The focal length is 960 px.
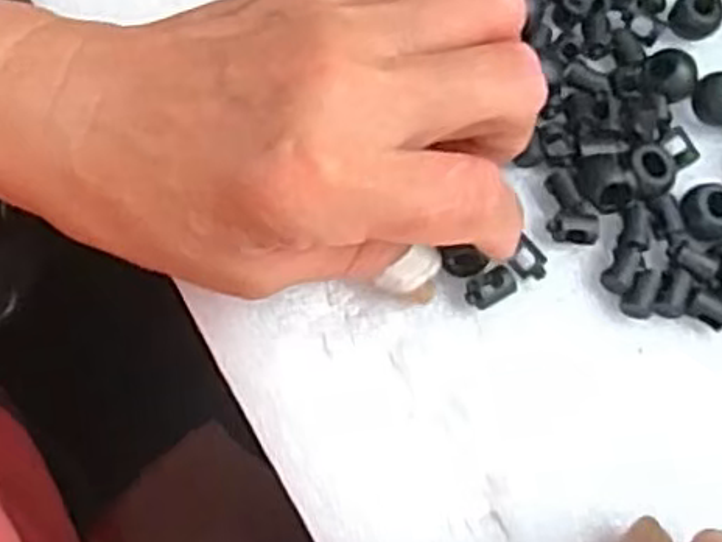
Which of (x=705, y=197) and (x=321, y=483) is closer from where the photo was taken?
(x=321, y=483)

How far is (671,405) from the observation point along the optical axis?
28.8 centimetres

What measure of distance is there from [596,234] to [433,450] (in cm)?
8.3

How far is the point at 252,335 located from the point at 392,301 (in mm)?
43

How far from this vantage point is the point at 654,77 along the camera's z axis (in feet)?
1.03

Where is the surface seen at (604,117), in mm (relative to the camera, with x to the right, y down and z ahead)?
(77, -49, 310)

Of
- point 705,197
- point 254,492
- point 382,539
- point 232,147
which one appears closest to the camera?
point 232,147

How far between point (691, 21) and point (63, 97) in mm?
211

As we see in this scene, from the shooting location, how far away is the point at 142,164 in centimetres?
22.6

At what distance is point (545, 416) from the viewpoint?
0.28 metres

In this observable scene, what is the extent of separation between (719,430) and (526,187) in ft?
0.30

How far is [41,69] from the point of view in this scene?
0.24 m

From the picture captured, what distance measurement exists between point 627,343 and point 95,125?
167 mm

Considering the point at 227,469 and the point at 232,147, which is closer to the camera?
the point at 232,147

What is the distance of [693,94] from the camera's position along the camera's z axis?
316 mm

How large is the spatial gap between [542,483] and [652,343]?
0.06 m

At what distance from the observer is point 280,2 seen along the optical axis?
0.786 feet

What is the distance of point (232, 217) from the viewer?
221 millimetres

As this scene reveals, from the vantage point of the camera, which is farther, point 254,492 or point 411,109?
point 254,492

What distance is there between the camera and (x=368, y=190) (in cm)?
22.2

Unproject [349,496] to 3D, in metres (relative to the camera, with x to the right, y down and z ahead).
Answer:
(-0.003, 0.062, 0.270)

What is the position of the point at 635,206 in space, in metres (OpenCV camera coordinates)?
(0.084, -0.020, 0.300)

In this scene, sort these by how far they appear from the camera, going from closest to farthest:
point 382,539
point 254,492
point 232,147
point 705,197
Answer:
point 232,147, point 382,539, point 705,197, point 254,492
